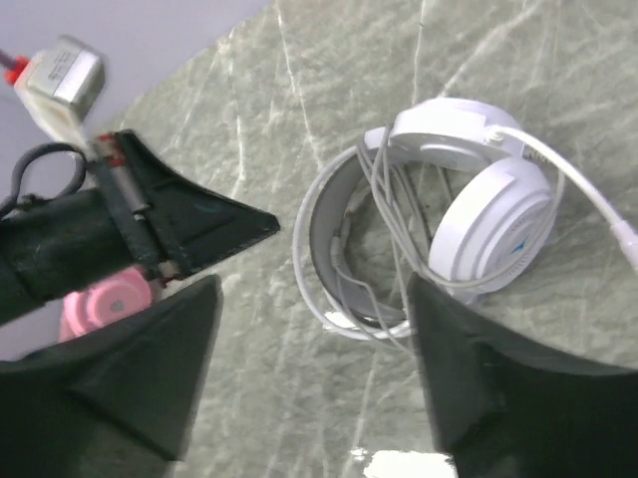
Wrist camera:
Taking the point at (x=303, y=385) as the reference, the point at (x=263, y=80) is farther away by 15 centimetres.
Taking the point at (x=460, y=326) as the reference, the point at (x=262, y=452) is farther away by 30 centimetres.
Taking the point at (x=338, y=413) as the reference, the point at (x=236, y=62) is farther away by 22 centimetres.
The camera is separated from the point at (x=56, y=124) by 23 centimetres.
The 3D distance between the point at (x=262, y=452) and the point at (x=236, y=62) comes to 52 centimetres.
